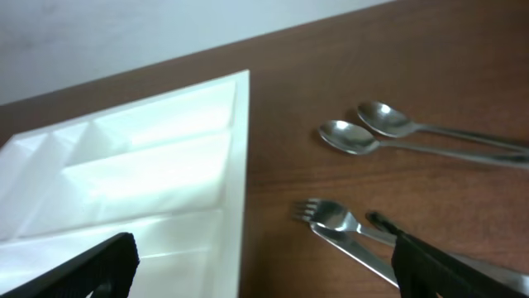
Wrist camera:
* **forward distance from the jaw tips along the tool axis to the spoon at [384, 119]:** 21.9 centimeters.
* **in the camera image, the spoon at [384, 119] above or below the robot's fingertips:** Above.
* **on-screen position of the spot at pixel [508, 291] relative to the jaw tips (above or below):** Below.
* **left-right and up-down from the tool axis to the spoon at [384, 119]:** Right 13.8 centimeters; down 2.5 centimeters.
